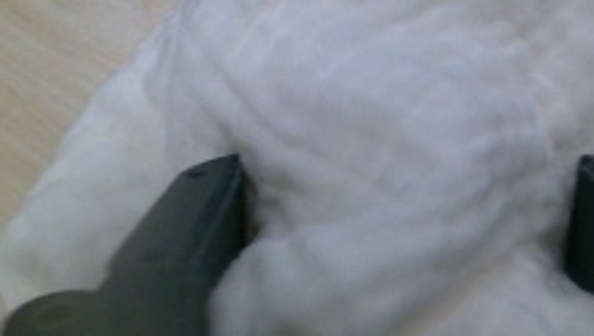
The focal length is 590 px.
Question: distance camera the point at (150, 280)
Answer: 69 millimetres

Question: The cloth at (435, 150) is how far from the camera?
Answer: 84 millimetres

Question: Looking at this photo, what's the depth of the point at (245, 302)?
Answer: 79 millimetres

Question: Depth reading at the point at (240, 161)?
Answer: 97 millimetres

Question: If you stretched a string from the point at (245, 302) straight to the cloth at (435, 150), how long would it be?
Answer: 34 millimetres

